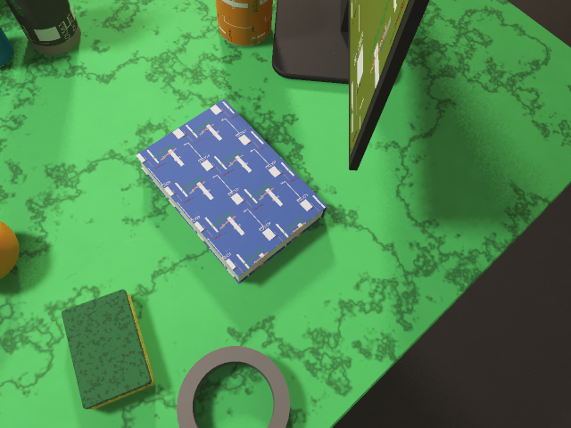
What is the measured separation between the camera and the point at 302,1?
26.47 inches

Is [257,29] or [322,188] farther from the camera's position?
[257,29]

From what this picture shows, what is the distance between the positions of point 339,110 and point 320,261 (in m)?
0.208

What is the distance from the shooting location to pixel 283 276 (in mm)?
519

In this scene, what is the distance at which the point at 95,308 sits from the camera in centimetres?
46.7

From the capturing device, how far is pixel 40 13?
559mm

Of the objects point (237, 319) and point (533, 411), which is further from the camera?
point (533, 411)

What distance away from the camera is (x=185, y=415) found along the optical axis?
435 mm

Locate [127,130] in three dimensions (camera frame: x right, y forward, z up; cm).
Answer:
(-19.3, 58.0, 10.2)

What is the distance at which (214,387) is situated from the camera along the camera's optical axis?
0.469m

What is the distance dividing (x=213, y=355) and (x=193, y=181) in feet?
0.616

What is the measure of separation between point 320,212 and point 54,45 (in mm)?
402

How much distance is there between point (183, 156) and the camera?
53.6 cm

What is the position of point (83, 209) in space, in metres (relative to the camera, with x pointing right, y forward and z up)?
(-0.227, 0.534, 0.005)

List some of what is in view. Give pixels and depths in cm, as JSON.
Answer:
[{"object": "sponge", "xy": [107, 349], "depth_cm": 45.3}, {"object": "book", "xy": [232, 188], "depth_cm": 52.4}]

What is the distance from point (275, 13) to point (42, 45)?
0.310 m

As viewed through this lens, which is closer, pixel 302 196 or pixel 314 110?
pixel 302 196

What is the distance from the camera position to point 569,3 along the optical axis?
167.1 centimetres
